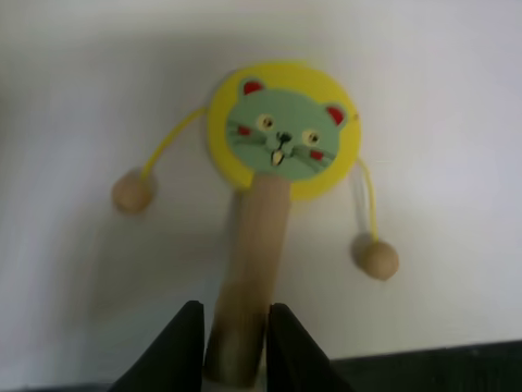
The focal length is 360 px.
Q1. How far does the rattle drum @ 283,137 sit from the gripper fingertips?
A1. 5 centimetres

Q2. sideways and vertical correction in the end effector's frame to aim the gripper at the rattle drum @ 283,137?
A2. 1 centimetre right; 4 centimetres up

